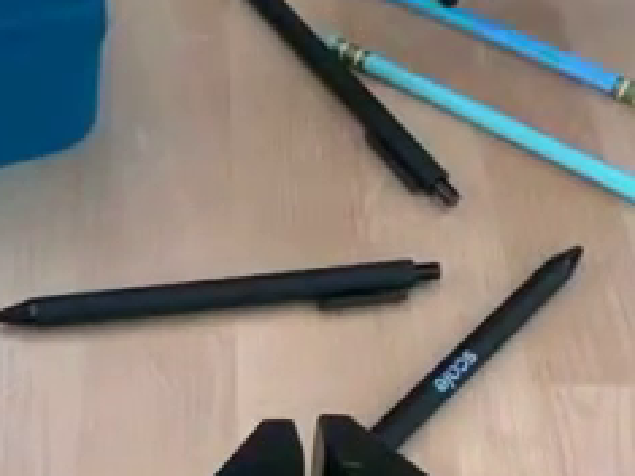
The scene depth at the point at (628,71) is 14.9 inches.
From the lens, the point at (387,344) is about 11.2 inches away.
The estimated depth of the point at (9,96) from the camera is 11.2 inches.
The camera's distance to the point at (141,398) comes out to 10.3 inches.
The point at (109,398) sits 10.3 inches from the camera.
